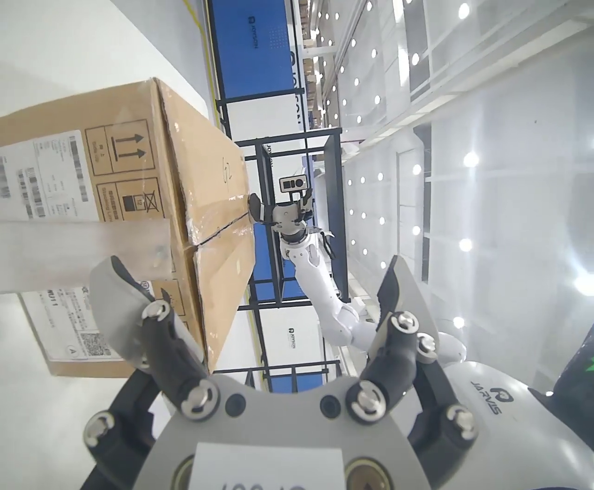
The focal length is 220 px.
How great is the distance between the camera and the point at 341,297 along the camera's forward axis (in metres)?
1.127

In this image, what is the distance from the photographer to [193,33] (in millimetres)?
2242

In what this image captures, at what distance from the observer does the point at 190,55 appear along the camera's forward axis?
6.983ft

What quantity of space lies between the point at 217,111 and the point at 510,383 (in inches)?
134.60

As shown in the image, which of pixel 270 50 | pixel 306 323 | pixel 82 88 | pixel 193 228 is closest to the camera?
pixel 193 228

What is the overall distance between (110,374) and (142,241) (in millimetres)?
138

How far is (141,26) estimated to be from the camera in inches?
52.47

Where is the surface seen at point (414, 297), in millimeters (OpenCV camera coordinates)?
(59, 22, 98)

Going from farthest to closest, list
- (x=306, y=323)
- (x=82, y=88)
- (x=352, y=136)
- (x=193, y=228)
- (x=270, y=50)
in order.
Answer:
1. (x=352, y=136)
2. (x=306, y=323)
3. (x=270, y=50)
4. (x=82, y=88)
5. (x=193, y=228)

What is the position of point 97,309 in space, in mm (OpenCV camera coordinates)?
(-68, 22, 78)

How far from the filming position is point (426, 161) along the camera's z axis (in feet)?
17.001

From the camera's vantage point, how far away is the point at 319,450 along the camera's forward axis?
46 millimetres

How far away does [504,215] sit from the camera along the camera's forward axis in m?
3.768

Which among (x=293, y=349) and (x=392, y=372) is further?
(x=293, y=349)

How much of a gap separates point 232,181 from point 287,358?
382.7 centimetres

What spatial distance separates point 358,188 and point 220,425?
7647 mm

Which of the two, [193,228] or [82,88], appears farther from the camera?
[82,88]

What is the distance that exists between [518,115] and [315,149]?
457.8 centimetres

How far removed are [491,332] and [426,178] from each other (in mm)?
3600

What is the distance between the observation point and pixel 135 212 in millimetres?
161

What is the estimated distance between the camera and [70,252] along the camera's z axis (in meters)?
0.167

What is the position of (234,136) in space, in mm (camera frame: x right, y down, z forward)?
(-650, -1495, 2907)

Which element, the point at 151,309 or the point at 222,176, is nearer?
the point at 151,309
